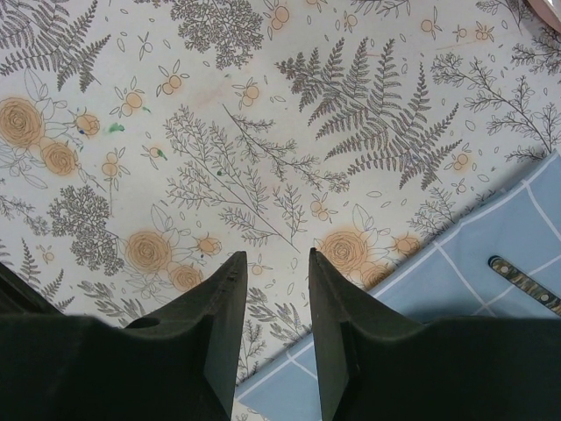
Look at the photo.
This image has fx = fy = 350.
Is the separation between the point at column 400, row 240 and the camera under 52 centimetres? yes
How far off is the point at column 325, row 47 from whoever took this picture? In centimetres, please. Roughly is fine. 26 centimetres
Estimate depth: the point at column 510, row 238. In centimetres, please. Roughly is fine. 29 centimetres
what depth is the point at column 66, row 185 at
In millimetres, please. 291 millimetres
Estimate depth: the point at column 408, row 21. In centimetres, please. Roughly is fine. 25 centimetres
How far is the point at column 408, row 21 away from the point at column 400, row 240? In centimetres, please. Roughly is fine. 17 centimetres
